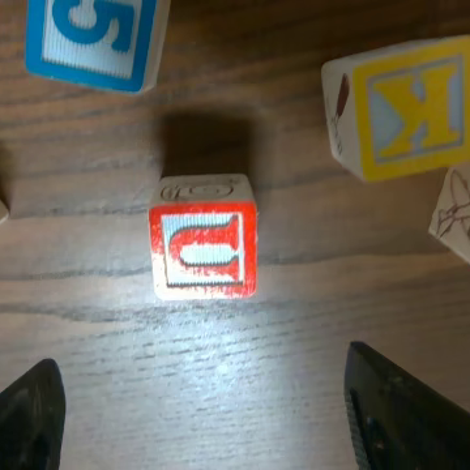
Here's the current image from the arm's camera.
you need to point at the cube at 400,89 - up or down in your camera picture?
A) up
B) down
A) up
By how much, and which way, is the cube at 400,89 off to the side of the gripper?
A) 5.0 cm right
B) 5.0 cm left
A) 5.0 cm right
How far must you still advance to be level with the cube at 400,89?
A) 3.6 cm
B) 7.7 cm
C) 16.2 cm
D) 34.4 cm
A) 3.6 cm
